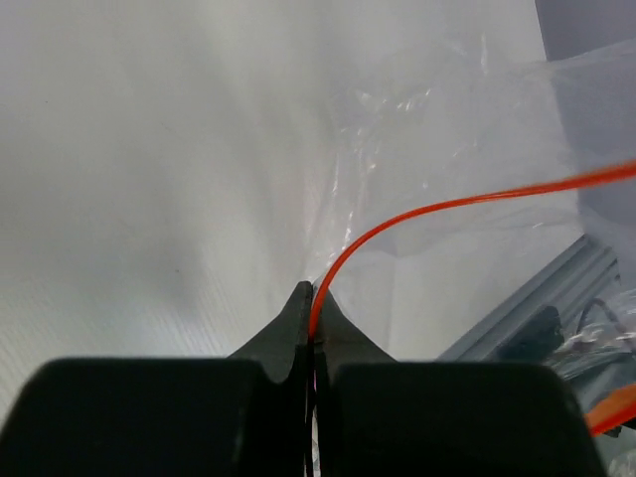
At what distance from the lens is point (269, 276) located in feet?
1.082

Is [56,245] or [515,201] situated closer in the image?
[56,245]

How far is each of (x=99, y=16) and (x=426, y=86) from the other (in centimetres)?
31.2

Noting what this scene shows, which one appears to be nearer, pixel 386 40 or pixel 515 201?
pixel 386 40

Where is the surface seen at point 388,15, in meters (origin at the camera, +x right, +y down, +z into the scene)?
(0.070, -0.232, 0.393)

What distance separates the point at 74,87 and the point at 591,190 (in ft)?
2.340

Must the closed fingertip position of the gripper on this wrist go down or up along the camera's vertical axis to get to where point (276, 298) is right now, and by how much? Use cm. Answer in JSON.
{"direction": "down", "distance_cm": 2.9}

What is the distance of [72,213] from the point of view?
0.256 metres

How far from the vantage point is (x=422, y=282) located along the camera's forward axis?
1.387 feet

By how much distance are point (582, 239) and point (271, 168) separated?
538mm

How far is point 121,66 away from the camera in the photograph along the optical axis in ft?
0.885

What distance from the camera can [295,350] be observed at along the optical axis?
0.083 m

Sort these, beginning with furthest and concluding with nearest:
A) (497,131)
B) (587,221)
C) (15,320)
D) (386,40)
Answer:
(587,221), (497,131), (386,40), (15,320)

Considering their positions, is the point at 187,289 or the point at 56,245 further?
the point at 187,289

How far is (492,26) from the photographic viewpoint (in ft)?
1.572

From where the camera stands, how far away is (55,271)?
0.251 meters

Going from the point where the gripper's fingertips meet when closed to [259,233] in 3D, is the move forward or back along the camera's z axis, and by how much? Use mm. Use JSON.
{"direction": "forward", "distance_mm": 175}

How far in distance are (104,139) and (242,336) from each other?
0.587ft

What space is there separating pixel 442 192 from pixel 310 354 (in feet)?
1.278

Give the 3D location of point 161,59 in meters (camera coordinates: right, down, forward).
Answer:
(-0.116, -0.135, 0.283)

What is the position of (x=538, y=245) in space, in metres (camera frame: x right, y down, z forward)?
(0.307, 0.005, 0.540)

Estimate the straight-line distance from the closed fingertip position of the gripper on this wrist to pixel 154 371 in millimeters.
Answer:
117

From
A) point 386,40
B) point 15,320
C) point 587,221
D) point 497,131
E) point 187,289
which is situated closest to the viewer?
point 15,320

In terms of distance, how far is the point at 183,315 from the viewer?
0.962 ft

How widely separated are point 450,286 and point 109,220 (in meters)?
0.354

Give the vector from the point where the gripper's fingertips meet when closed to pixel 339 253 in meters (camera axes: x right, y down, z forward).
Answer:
(0.021, -0.008, 0.216)

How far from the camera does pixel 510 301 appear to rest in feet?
1.664
